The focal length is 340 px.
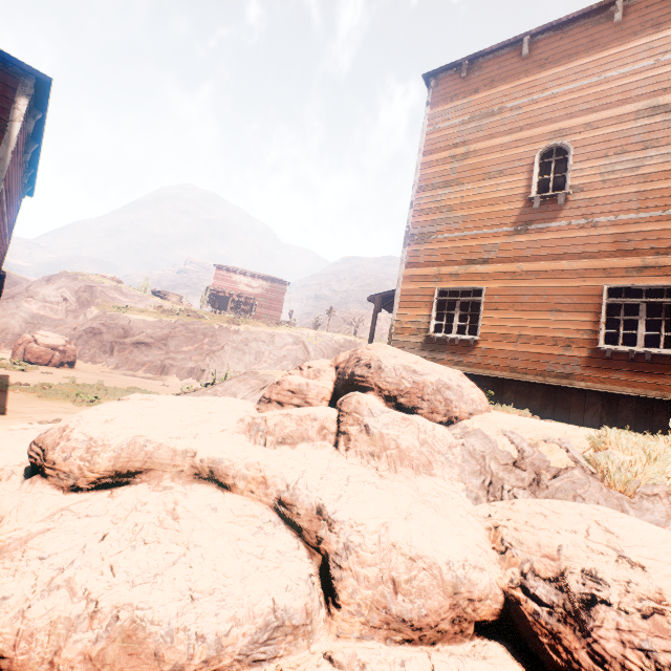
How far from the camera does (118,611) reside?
195 centimetres

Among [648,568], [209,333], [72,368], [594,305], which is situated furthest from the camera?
[209,333]

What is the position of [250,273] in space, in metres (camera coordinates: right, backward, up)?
(-11.76, -46.16, 8.58)

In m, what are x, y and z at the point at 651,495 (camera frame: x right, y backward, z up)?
(2.82, -3.00, -1.43)

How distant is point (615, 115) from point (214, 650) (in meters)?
12.5

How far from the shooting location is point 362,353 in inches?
231

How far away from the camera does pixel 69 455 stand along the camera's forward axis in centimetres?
287

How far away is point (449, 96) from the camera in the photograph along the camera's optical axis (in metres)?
11.3

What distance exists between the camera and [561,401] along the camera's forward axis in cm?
796

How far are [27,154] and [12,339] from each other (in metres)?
25.4

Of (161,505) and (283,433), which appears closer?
(161,505)

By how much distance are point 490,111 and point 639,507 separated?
37.5ft

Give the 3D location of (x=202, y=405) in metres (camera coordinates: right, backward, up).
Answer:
(-2.14, -5.42, -1.13)

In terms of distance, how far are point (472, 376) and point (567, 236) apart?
4.27 m

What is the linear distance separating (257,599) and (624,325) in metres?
17.0

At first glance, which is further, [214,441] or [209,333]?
[209,333]

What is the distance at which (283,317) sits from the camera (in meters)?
76.6

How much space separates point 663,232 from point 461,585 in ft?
29.6

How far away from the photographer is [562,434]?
4.15 m

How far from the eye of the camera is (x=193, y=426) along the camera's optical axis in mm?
3838

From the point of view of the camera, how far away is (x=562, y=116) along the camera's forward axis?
9141 mm

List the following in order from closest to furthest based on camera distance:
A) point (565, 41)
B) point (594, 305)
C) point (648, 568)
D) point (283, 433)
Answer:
point (648, 568)
point (283, 433)
point (594, 305)
point (565, 41)

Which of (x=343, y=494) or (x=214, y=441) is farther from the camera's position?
(x=214, y=441)
